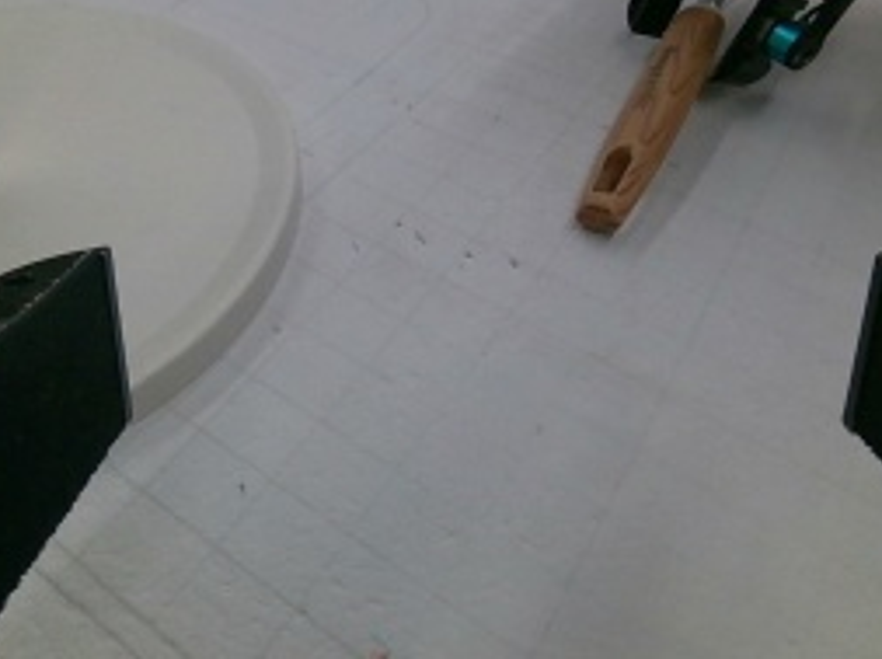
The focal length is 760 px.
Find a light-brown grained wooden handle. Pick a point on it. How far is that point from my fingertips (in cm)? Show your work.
Where the fingertips would meet: pixel (476, 291), depth ≈ 11.4 cm
Light-brown grained wooden handle: pixel (681, 61), depth ≈ 28.4 cm
Forward = object depth − fingertip depth = 28.4 − 11.4 = 17.0 cm
Right of the fingertips ≈ 9.2 cm
Down from the fingertips ≈ -7.5 cm
Straight-line distance = √(forward² + right² + down²) = √(17.0² + 9.2² + (-7.5)²) = 20.7 cm
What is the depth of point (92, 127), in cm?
25.8
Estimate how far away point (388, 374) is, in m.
0.207
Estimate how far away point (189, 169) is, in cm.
24.7
